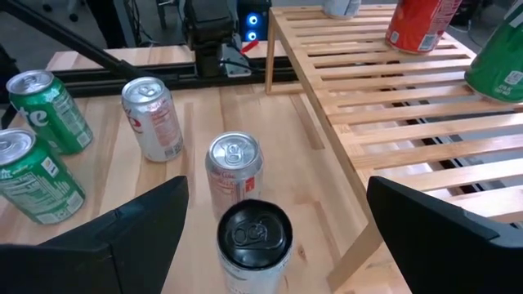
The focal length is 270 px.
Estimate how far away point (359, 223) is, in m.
0.37
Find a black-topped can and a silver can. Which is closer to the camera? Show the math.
Black-topped can: pixel (255, 228), depth ≈ 19.3 cm
Silver can: pixel (148, 104), depth ≈ 34.2 cm
Compare the depths: 19.3 < 34.2
Closer: black-topped can
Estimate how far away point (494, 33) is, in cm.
26.7
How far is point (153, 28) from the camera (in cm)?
228.4
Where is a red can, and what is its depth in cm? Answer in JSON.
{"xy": [422, 17], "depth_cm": 31.8}
